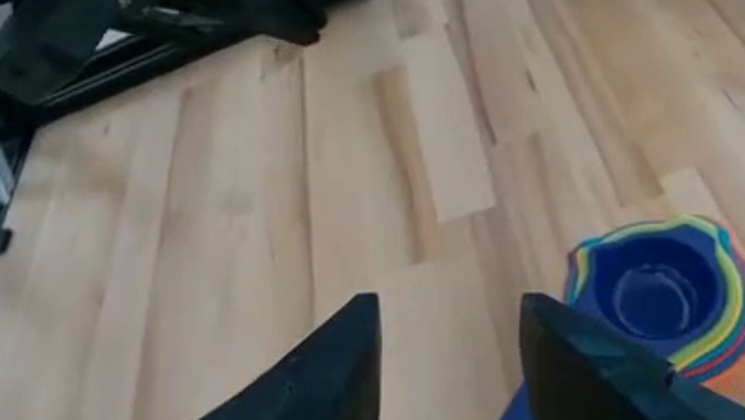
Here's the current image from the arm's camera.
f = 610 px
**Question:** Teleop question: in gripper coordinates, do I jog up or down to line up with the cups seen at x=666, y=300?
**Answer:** Down

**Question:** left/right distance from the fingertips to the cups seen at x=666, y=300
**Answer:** Right 10.5 cm

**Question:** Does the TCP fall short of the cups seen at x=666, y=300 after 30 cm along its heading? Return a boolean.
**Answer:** False

